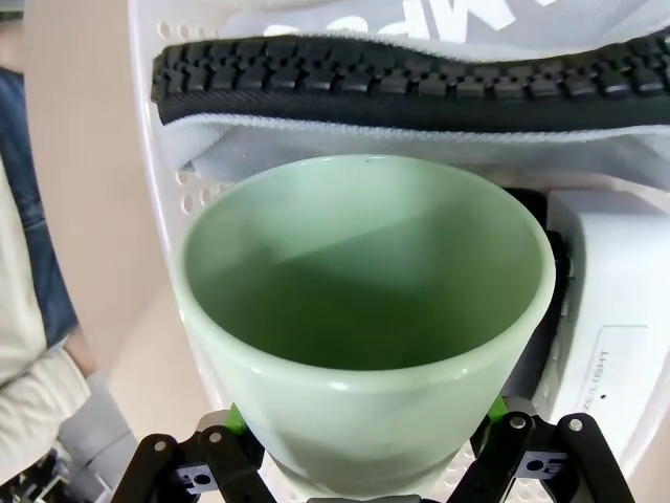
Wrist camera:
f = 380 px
Q: Based on this photo, what's the distance between the cup seen at (367,314) and the white box seen at (618,346)?
A: 99 mm
Q: Identify the one closer to the camera: the point at (300,105) or the cup seen at (367,314).
A: the point at (300,105)
Q: Can you tell how far the white box seen at (618,346) is from the camera?
A: 113 mm
Q: Measure how far the point at (300,105) and the point at (338,220) are from each other.
A: 44 mm
Q: What's the camera's distance to the point at (422,238)?
A: 117 mm
Q: The point at (394,326): less than 200 mm from camera? Return a boolean.
A: true
